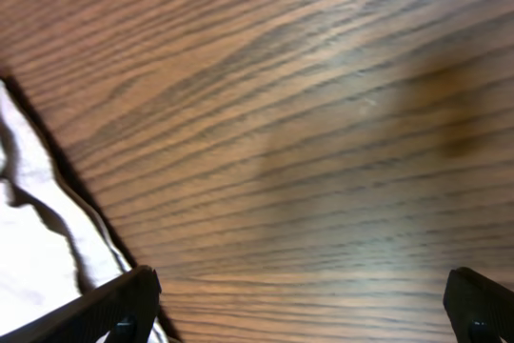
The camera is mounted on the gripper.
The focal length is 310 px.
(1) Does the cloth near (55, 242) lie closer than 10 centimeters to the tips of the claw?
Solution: no
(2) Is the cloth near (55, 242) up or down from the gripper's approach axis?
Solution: down
